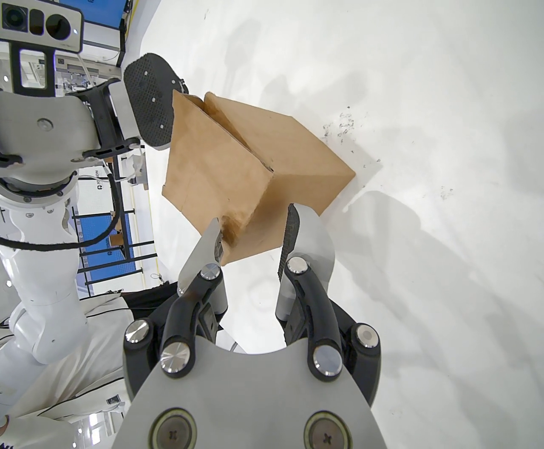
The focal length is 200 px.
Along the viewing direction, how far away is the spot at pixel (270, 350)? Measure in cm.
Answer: 24.0 centimeters.
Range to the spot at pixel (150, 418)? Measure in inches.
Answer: 1.8 inches.
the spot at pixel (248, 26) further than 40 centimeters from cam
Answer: No.
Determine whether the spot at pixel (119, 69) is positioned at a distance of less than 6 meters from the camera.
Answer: Yes.
